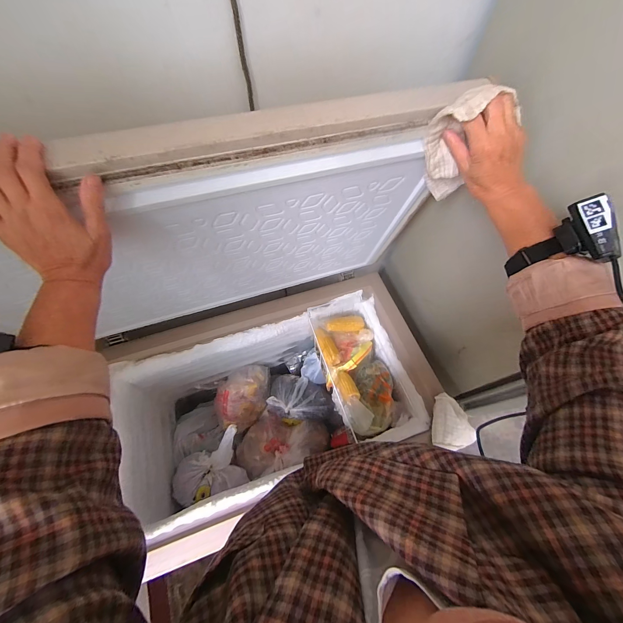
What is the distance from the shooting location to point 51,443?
7.64 inches

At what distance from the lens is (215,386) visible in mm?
1041

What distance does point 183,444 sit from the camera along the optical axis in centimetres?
91.4

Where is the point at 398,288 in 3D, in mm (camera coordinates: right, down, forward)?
(306, -83, 948)

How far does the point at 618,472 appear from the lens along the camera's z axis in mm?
198

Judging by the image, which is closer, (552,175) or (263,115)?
(263,115)

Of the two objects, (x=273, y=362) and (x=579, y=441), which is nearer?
(x=579, y=441)

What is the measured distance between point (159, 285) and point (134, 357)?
12.17 inches

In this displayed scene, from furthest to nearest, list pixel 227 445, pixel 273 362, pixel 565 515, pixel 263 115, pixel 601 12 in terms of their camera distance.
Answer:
pixel 273 362, pixel 227 445, pixel 601 12, pixel 263 115, pixel 565 515

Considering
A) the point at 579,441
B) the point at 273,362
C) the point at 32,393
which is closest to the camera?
the point at 32,393

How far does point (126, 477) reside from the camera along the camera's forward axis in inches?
25.23

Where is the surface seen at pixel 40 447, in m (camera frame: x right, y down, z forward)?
(-0.190, 0.095, 0.188)

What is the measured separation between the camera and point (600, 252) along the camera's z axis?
281 millimetres

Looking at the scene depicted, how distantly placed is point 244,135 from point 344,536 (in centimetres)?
39.9

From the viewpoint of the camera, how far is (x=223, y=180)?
1.101 ft

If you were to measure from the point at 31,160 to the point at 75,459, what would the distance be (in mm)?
275

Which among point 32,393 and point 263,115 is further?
point 263,115

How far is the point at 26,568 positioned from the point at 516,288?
1.630 ft

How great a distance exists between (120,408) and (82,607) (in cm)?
64.2

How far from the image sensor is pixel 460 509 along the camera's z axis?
19.6 cm

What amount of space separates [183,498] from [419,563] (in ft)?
2.857

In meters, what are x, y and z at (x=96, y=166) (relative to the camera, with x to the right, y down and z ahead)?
(-0.218, -0.147, 0.273)

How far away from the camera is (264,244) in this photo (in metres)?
0.506
